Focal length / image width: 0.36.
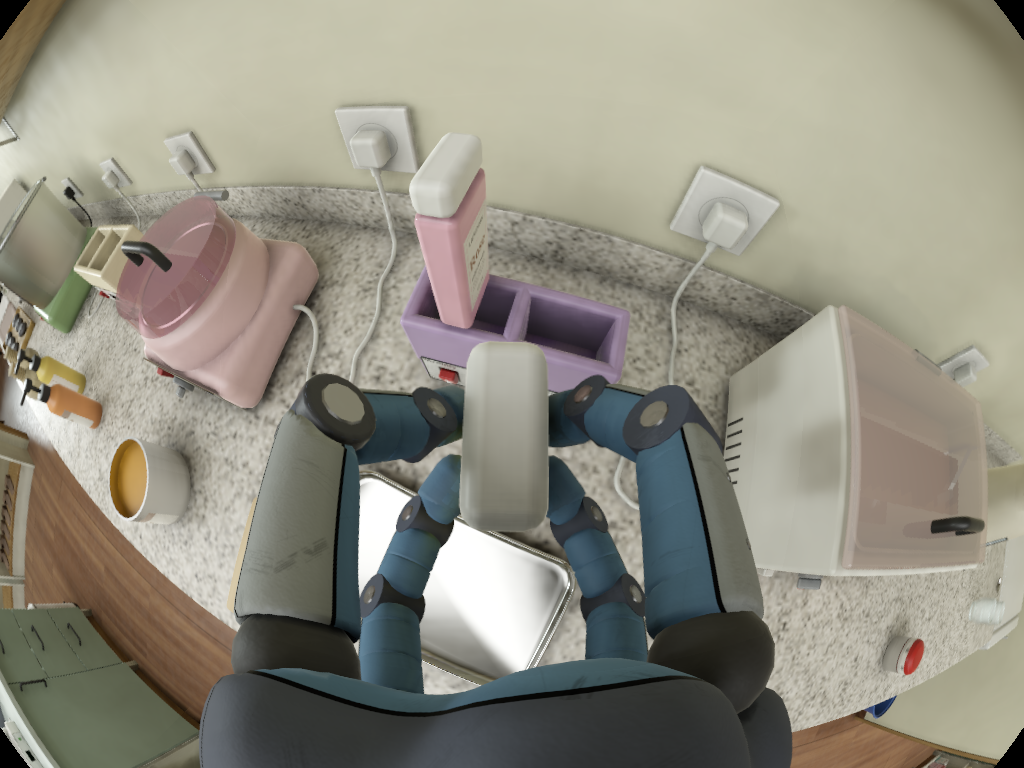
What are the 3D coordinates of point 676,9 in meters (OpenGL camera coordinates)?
(0.108, 0.246, -0.137)

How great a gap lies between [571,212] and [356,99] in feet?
0.827

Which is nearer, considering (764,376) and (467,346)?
(467,346)

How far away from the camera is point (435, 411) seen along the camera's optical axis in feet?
0.327

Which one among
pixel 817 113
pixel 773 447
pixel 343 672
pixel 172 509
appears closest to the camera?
pixel 343 672

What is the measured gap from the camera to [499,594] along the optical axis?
31.1 centimetres

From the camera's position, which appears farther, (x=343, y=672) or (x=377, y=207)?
(x=377, y=207)

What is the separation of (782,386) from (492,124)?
13.83 inches

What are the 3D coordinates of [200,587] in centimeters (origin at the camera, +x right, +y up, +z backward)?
(-37.5, -24.5, -28.7)

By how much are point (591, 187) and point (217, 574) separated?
1.930ft

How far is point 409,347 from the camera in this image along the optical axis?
15.52 inches

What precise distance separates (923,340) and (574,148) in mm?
536

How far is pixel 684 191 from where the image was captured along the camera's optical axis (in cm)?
28.6

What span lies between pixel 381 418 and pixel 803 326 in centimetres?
34.1

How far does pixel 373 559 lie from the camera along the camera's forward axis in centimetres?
31.7

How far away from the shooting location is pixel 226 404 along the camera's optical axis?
0.364 metres

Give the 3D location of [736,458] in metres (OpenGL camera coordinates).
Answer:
(0.227, -0.075, -0.323)

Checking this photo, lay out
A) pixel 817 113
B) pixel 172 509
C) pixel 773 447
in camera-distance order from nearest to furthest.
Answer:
pixel 817 113
pixel 773 447
pixel 172 509

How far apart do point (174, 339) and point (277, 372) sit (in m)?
0.137

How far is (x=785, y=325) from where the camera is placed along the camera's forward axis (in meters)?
0.390

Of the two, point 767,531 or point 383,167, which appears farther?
point 383,167

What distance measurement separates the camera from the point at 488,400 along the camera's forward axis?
91 millimetres

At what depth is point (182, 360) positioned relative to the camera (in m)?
0.282
